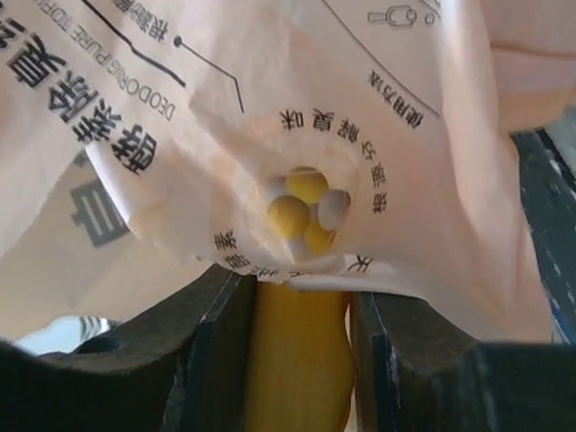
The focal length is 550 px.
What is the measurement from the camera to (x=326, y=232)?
0.113 m

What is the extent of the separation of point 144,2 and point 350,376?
3.58 inches

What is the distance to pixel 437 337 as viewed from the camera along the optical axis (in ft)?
0.258

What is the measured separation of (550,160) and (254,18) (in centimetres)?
17.8

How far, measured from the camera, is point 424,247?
0.120 meters

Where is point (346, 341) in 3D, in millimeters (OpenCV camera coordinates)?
(12, 27, 117)

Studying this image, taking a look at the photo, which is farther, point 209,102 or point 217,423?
point 209,102

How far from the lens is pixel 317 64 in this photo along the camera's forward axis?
11.3 cm

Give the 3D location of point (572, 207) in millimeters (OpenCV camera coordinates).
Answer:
(128, -4, 235)

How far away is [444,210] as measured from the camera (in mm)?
121

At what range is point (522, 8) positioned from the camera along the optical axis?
0.124m

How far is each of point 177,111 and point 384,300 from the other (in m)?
0.057

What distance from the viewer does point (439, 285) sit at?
0.121 metres

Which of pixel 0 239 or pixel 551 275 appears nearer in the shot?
pixel 0 239

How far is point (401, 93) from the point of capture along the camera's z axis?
119 mm

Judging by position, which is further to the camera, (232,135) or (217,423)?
(232,135)

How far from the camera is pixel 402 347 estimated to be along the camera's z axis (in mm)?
74

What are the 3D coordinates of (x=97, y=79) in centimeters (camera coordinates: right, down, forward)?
(-4.1, -3.0, 11.8)

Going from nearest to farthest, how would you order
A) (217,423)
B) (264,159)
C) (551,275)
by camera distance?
(217,423) → (264,159) → (551,275)

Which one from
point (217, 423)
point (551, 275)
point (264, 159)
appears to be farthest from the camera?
point (551, 275)

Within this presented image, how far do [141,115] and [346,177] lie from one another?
45mm

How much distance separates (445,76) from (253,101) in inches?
1.73

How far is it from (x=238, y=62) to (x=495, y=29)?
64mm
